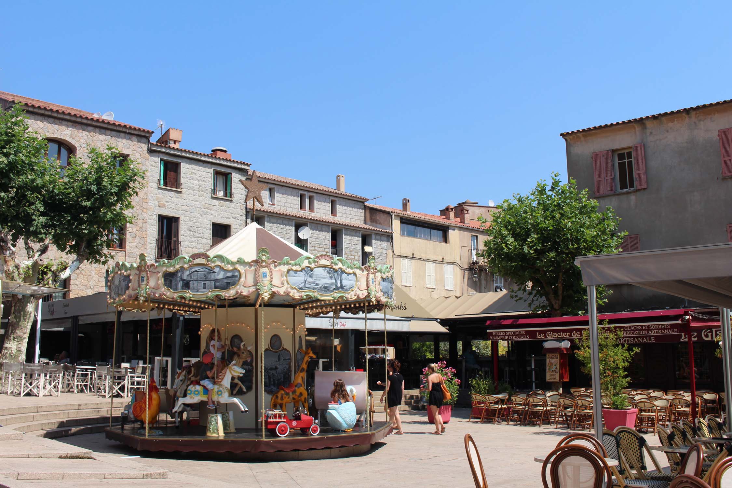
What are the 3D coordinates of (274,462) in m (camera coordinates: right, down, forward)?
(-1.55, 3.72, 11.44)

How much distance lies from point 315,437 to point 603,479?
676 cm

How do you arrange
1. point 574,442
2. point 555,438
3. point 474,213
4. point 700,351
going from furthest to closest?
point 474,213 → point 700,351 → point 555,438 → point 574,442

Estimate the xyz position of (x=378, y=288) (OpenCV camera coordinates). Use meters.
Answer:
(0.25, 0.89, 13.41)

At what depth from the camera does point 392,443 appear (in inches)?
544

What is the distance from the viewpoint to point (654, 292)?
74.7 feet

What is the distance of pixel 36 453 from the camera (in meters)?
9.62

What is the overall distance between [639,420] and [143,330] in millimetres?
19424

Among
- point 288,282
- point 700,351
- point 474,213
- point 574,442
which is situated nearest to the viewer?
point 574,442

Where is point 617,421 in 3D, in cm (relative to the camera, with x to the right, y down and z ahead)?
(523, 369, 1398)

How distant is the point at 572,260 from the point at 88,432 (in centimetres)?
1451

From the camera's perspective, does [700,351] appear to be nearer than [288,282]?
No

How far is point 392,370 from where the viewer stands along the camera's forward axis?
49.8ft

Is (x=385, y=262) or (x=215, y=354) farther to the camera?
(x=385, y=262)

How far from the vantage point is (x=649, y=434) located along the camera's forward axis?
15188 mm

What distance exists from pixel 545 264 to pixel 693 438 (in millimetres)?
13070

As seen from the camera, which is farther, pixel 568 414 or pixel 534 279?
pixel 534 279

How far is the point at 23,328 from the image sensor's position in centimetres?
2094

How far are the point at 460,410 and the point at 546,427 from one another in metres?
5.62

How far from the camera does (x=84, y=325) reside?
101 ft

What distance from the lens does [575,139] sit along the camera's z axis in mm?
25719

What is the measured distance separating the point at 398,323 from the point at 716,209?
11521mm

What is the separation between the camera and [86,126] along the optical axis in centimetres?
2930
